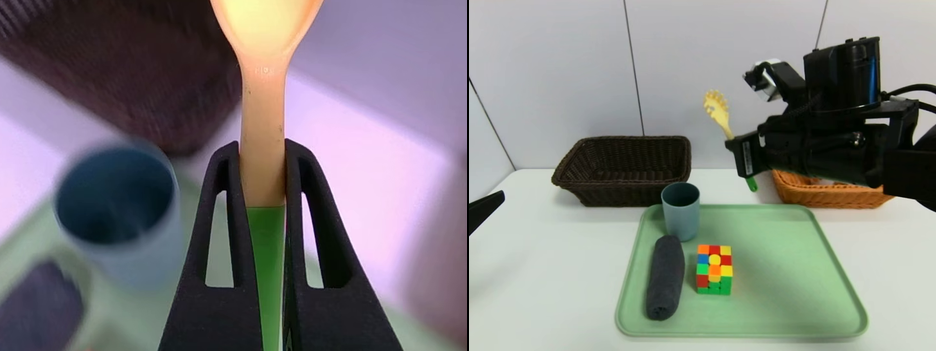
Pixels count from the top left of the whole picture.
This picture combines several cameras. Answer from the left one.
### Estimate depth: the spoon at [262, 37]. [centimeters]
11.4 cm

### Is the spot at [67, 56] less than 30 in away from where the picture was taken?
yes

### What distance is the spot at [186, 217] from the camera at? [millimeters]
342 mm

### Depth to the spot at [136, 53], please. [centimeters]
42.7 cm

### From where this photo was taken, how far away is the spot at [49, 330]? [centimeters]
26.2 cm

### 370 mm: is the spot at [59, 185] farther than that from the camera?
no

